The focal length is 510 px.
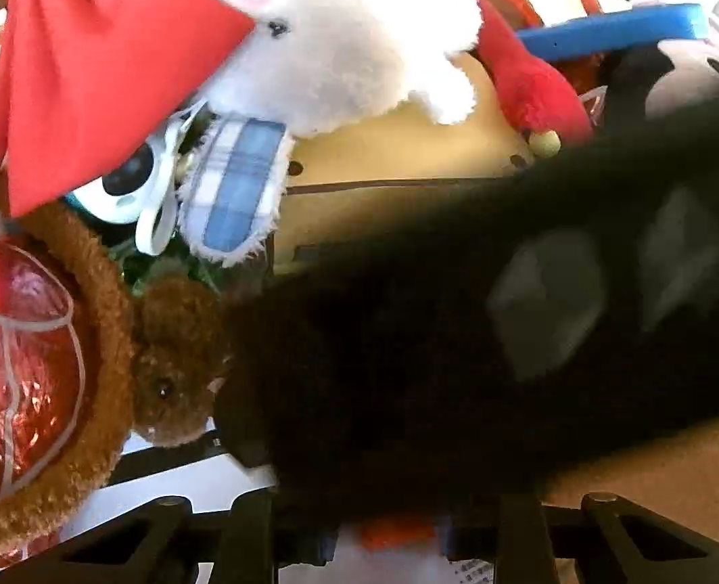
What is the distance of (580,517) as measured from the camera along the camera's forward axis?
87mm

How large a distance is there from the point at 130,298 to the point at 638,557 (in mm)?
138

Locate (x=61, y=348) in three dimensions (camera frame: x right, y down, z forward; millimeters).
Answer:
(-78, 13, 116)

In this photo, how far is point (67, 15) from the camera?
109 mm

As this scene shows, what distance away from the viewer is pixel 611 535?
71 millimetres

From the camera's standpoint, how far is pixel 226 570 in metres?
0.07

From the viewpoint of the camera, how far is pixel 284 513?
9.5 cm

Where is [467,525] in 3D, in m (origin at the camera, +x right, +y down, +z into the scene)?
(0.021, 0.045, 0.090)

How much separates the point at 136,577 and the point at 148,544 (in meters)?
0.01

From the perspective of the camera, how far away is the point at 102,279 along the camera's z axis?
133 mm

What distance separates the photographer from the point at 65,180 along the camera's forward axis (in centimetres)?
11.8

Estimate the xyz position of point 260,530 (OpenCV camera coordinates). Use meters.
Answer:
(-0.018, 0.042, 0.083)

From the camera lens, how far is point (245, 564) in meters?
0.07

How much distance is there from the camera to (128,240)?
144 mm
